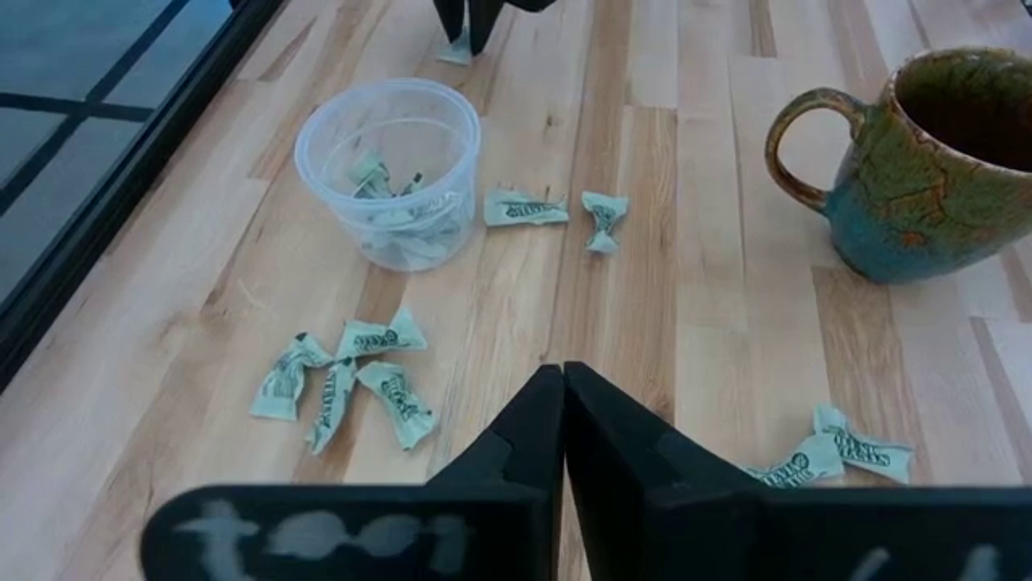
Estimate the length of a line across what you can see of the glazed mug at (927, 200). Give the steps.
Real span ≈ 11.1 cm
Edges: (888, 80), (950, 270)
Span in the image = sqrt((950 - 888)^2 + (270 - 80)^2) = 200 px
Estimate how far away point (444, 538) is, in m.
0.035
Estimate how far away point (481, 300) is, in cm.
33.5
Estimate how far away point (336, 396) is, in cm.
29.4
